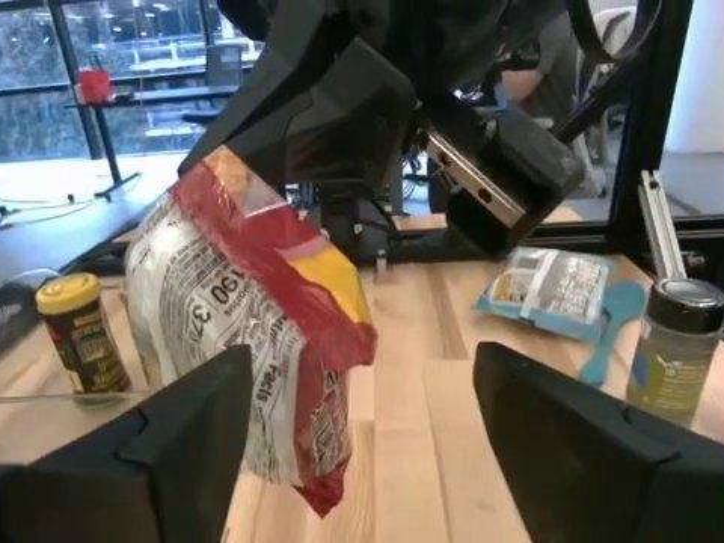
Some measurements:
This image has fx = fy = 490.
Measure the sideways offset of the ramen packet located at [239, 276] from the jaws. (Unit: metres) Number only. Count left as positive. 0.034
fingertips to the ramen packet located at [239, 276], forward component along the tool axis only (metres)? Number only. 0.027
